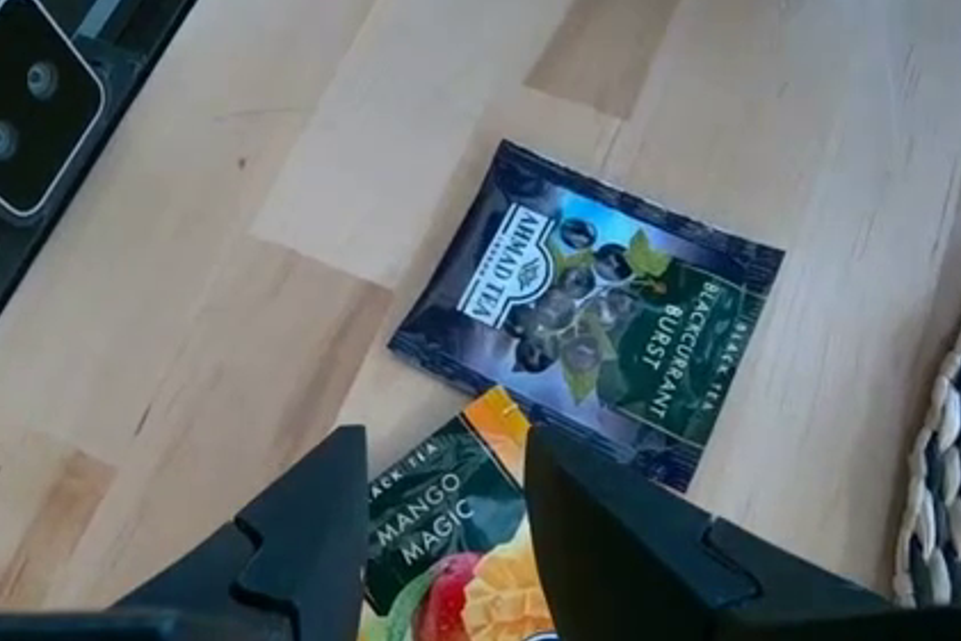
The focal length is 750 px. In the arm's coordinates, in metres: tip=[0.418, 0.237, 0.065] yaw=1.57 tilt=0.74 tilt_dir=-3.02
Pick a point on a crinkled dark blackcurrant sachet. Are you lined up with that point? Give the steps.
Crinkled dark blackcurrant sachet: pixel (592, 304)
Where the gripper would land if it went straight down: (466, 510)
Offset right in the image ≈ 0.031 m
Offset up in the image ≈ 0.049 m
Image right, in the arm's axes = (cos(yaw), sin(yaw)) = (cos(1.57), sin(1.57)) = (0.001, 1.000)
Image up, in the arm's axes = (-sin(yaw), cos(yaw)) = (-1.000, 0.001)
Move = offset right · image right + offset up · image up = 0.031 · (0.001, 1.000) + 0.049 · (-1.000, 0.001) = (-0.049, 0.031) m
Goal = tip + move = (0.418, 0.237) + (-0.049, 0.031) = (0.369, 0.268) m
Length of the move = √((-0.049)² + 0.031²) = 0.058 m
Lined up (within 0.02 m)? 0.058 ≥ 0.02, so no
